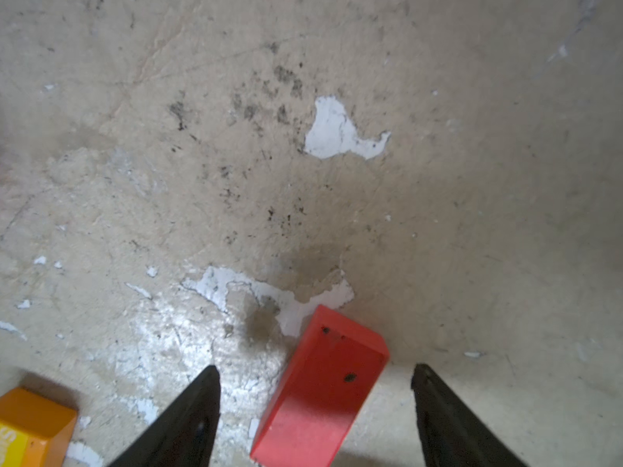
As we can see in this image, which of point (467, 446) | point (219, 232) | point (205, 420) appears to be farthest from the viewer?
point (219, 232)

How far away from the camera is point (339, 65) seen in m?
0.10

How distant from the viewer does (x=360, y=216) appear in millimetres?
103

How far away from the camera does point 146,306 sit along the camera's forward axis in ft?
0.36

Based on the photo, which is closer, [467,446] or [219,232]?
[467,446]

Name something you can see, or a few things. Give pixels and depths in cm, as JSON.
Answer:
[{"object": "red rectangular wooden block", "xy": [322, 388], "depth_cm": 9.6}]

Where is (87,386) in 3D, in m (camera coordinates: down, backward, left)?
(0.062, -0.116, 0.097)

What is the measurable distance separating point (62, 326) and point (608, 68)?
233 mm

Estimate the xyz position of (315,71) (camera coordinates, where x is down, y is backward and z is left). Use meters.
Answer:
(-0.056, -0.096, -0.002)

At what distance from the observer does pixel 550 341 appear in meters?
0.11

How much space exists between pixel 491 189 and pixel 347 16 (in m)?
0.08

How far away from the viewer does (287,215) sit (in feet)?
0.34

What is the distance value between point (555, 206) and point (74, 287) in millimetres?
195

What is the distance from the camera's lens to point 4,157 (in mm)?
104

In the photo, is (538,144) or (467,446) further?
(538,144)

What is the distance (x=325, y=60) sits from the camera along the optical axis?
0.10 m

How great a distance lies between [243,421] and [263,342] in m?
0.04

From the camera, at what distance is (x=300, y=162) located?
0.330 ft
